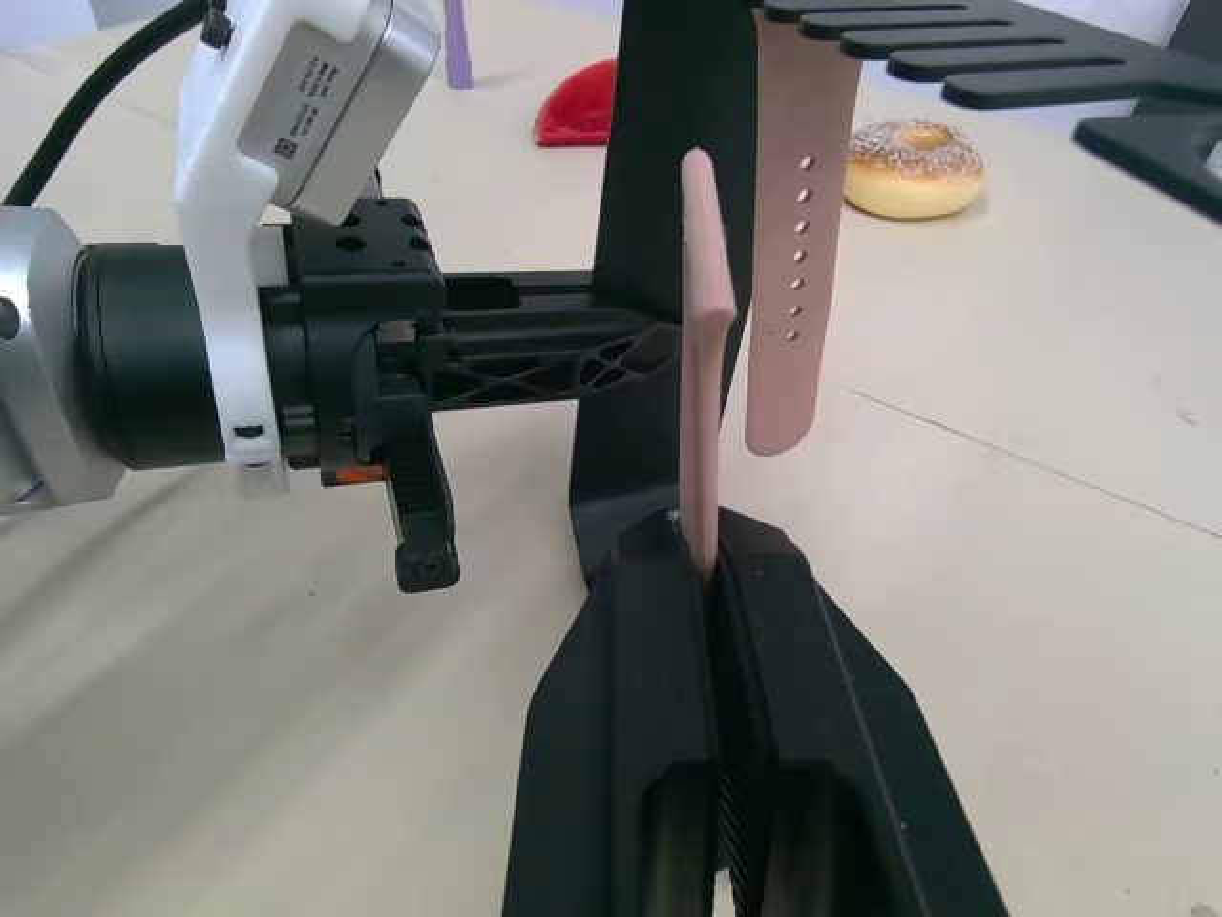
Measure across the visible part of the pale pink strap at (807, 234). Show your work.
Physical size: about 1.6 cm
Edges: (755, 233), (837, 235)
Apparent size = sqrt((837 - 755)^2 + (235 - 233)^2) = 82 px
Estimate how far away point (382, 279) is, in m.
0.151
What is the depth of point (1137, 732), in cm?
21.9
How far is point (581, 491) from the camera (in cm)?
24.7
